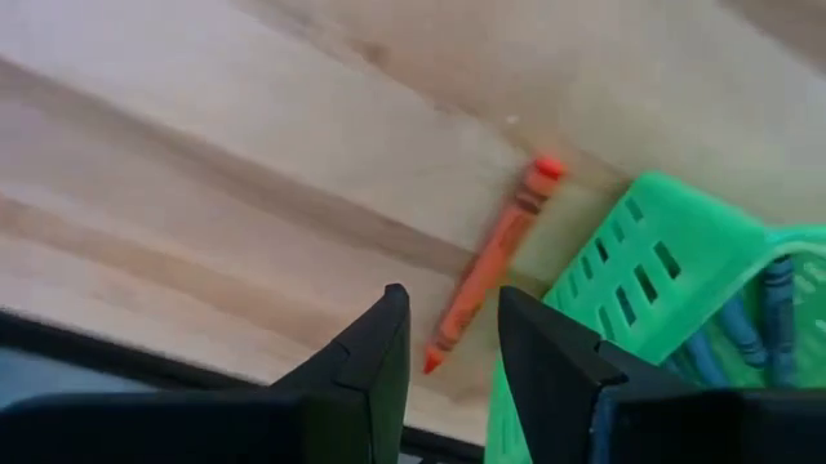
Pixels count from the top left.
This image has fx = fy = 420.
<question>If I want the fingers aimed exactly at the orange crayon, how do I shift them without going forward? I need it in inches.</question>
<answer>Approximately 0.5 inches right and 0.0 inches up.</answer>
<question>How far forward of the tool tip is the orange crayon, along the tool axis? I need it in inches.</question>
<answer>I'd say 1.0 inches.</answer>
